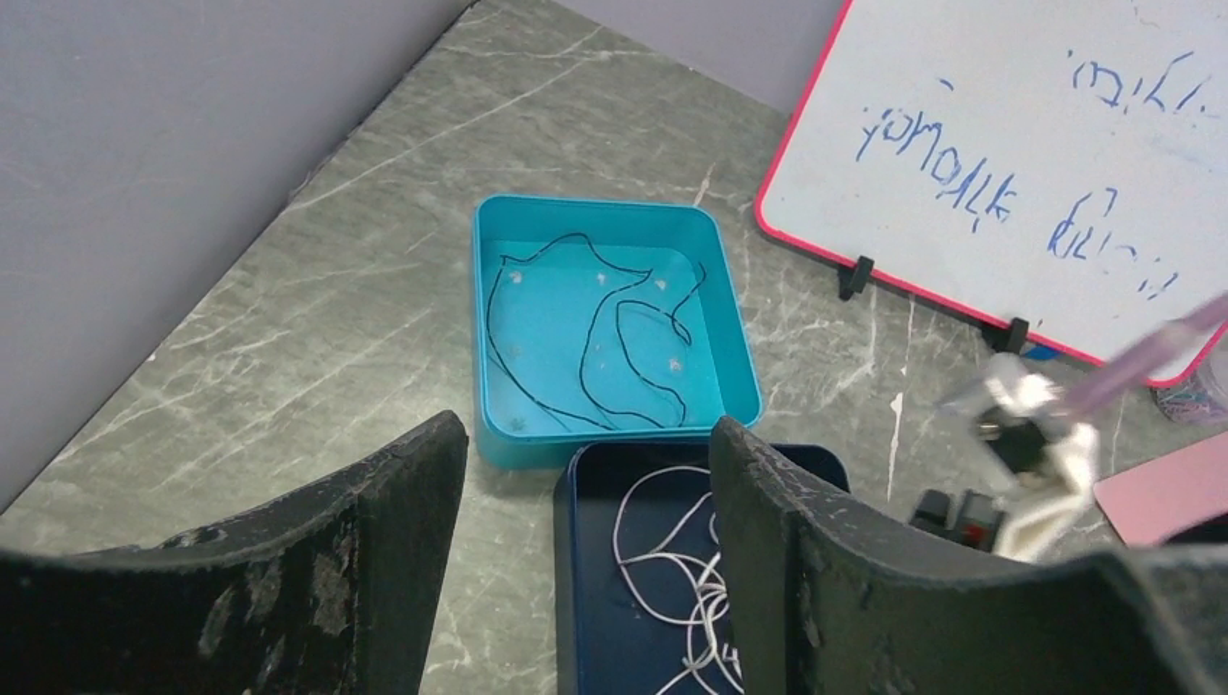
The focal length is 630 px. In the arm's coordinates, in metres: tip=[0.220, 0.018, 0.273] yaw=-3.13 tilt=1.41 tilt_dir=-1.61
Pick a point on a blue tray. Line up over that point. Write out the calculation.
Blue tray: at (620, 650)
Going straight down, the gripper lands at: (483, 590)
Error right in the image ≈ 0.085 m
Error up in the image ≈ -0.031 m
Image right, in the arm's axes = (cos(yaw), sin(yaw)) = (cos(-3.13), sin(-3.13)) = (-1.000, -0.012)
Image up, in the arm's axes = (-sin(yaw), cos(yaw)) = (0.012, -1.000)
Move = error right · image right + error up · image up = 0.085 · (-1.000, -0.012) + (-0.031) · (0.012, -1.000) = (-0.085, 0.030) m
Goal = tip + move = (0.220, 0.018) + (-0.085, 0.030) = (0.135, 0.048) m
Distance to move = √((-0.085)² + 0.030²) = 0.090 m
Lined up before moving (within 0.02 m)? 0.090 ≥ 0.02, so no
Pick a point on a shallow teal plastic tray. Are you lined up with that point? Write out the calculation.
Shallow teal plastic tray: at (611, 354)
Going straight down, the gripper lands at: (483, 590)
Error right in the image ≈ 0.077 m
Error up in the image ≈ 0.170 m
Image right, in the arm's axes = (cos(yaw), sin(yaw)) = (cos(-3.13), sin(-3.13)) = (-1.000, -0.012)
Image up, in the arm's axes = (-sin(yaw), cos(yaw)) = (0.012, -1.000)
Move = error right · image right + error up · image up = 0.077 · (-1.000, -0.012) + 0.170 · (0.012, -1.000) = (-0.075, -0.171) m
Goal = tip + move = (0.220, 0.018) + (-0.075, -0.171) = (0.145, -0.153) m
Distance to move = √((-0.075)² + (-0.171)²) = 0.187 m
Lined up (within 0.02 m)? 0.187 ≥ 0.02, so no
